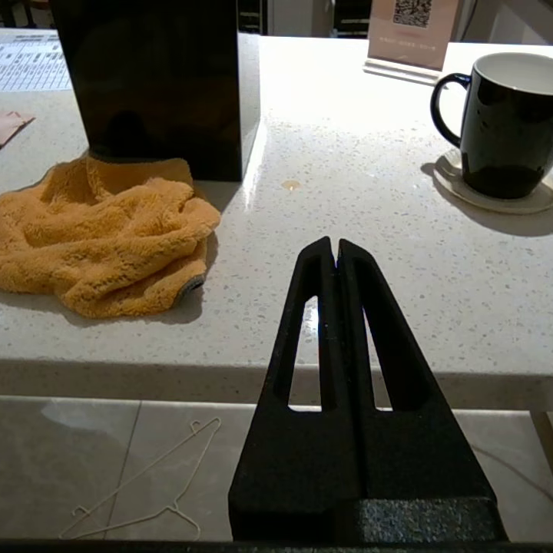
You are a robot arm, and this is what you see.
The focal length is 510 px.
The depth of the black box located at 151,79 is 385 mm.
